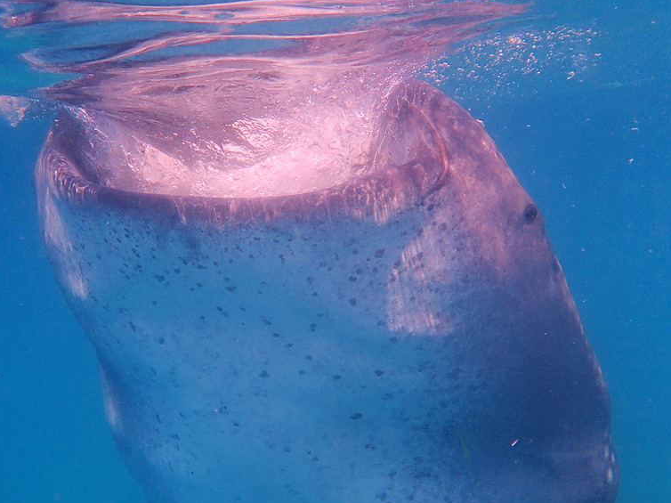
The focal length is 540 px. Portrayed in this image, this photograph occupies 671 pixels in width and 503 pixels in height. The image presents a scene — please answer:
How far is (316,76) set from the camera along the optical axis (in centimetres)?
619

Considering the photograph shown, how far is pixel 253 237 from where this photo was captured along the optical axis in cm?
160

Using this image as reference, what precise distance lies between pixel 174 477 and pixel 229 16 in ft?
15.5

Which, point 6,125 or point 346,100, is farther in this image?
point 6,125

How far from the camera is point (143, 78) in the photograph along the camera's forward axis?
6.34 m

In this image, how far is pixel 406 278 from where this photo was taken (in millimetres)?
1794

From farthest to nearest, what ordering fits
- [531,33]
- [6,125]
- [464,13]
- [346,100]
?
[6,125] > [531,33] > [464,13] > [346,100]

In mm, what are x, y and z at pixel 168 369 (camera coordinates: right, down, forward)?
(-653, 464, 2026)

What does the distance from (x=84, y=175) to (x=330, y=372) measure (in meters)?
1.26

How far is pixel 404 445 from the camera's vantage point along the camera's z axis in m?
2.24

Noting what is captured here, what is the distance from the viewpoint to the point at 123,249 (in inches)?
68.0

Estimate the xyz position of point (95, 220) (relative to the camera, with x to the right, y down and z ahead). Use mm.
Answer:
(-796, -103, 1727)

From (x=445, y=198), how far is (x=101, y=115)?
2.03 metres

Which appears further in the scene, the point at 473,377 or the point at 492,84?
the point at 492,84

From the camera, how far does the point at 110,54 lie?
20.4 ft

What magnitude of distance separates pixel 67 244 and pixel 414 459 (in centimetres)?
166

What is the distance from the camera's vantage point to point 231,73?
229 inches

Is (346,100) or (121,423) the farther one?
(346,100)

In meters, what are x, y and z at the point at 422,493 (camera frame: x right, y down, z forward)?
(0.39, 1.08, 2.37)

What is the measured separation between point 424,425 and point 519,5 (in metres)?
8.60

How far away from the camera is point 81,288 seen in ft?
6.49

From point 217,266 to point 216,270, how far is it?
0.6 inches

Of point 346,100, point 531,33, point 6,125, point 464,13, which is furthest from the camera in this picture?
point 6,125
